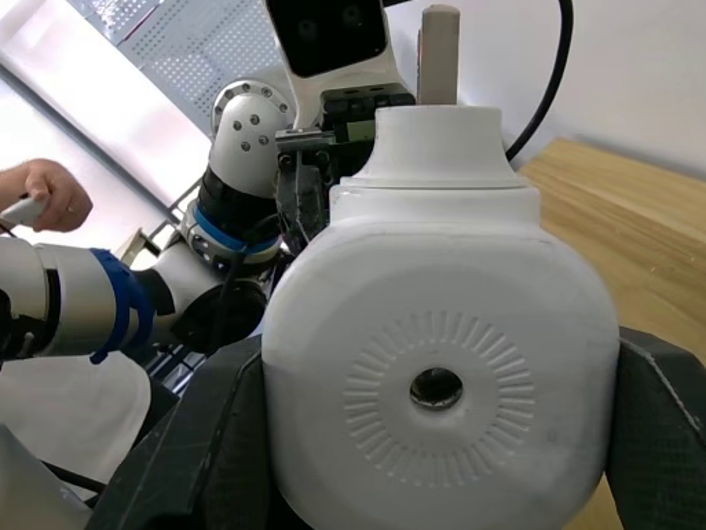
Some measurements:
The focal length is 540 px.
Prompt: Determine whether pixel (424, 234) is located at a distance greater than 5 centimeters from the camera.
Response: Yes.

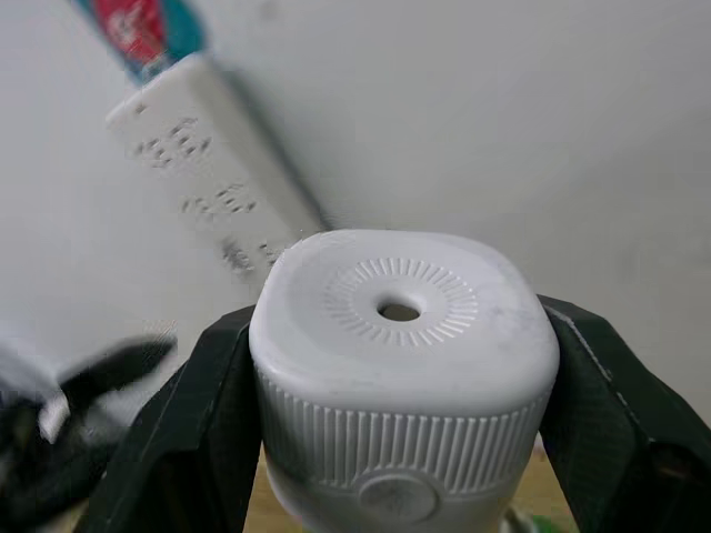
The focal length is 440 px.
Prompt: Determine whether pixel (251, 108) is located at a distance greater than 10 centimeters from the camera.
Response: Yes.

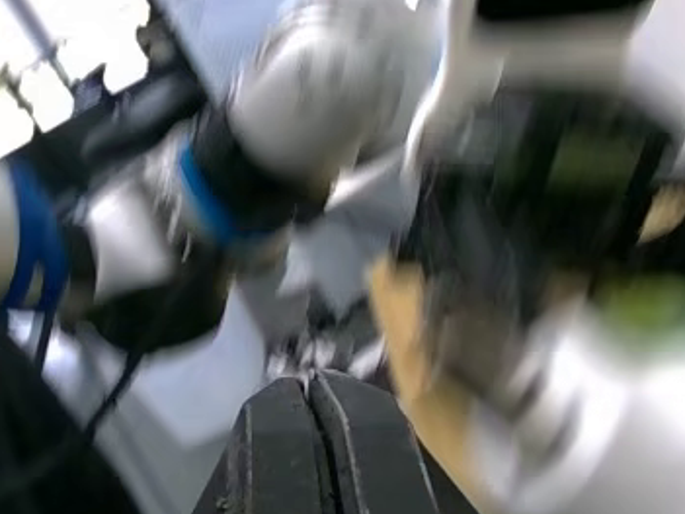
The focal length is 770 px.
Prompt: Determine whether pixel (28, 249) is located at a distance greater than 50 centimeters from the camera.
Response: No.

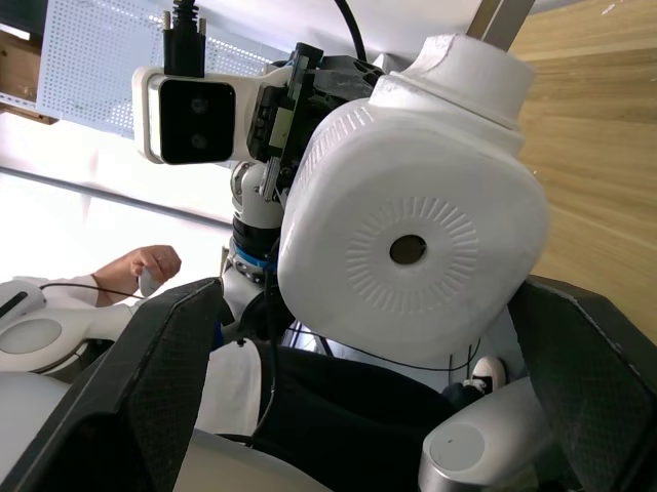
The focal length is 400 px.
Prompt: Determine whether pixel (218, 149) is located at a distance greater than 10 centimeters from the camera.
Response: Yes.

